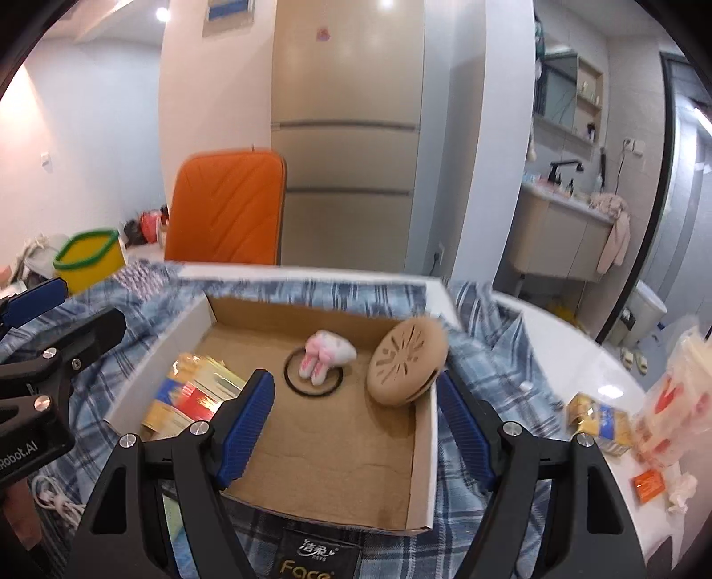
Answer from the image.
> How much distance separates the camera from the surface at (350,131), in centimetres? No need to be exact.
80 cm
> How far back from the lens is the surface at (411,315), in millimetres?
331 mm
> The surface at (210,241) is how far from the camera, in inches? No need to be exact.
19 in
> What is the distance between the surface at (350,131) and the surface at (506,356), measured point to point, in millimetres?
848 mm
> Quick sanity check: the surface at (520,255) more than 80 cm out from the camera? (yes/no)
yes
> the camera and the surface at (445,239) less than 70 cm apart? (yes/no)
no
